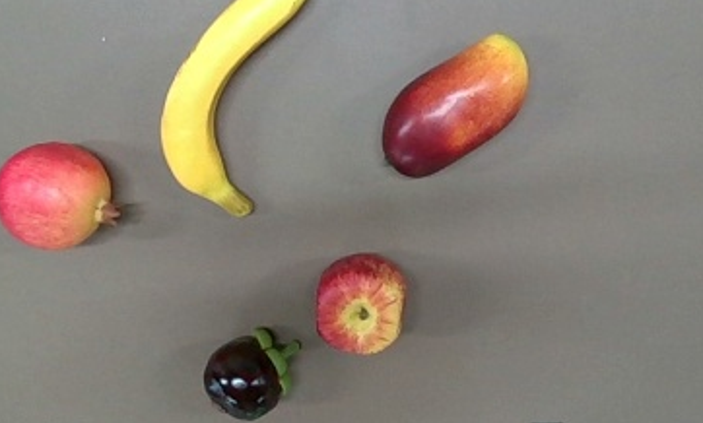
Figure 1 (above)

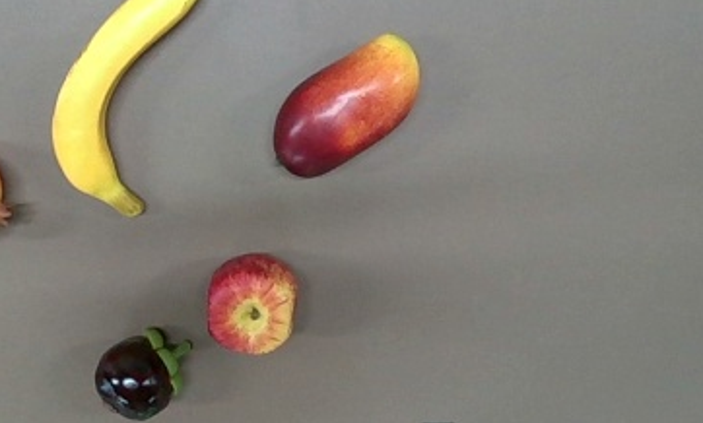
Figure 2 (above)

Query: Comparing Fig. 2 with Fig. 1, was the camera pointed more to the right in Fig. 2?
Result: Yes.
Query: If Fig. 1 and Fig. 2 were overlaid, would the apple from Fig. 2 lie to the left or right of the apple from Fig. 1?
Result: Left.
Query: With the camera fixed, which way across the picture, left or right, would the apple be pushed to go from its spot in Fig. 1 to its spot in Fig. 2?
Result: Left.
